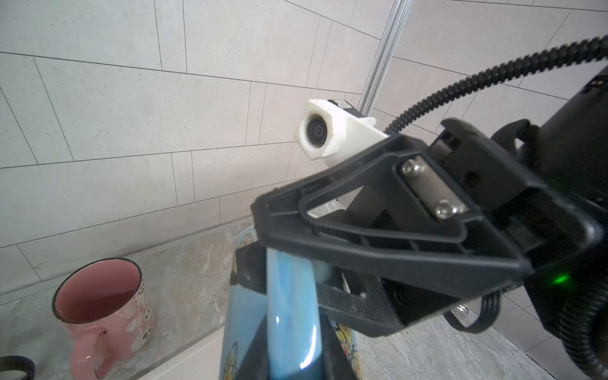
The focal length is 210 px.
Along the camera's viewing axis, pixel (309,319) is 7.6 cm out.
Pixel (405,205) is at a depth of 9.0 cm.
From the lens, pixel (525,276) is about 7.0 cm away.
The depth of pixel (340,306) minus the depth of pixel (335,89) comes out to -48.9 cm.
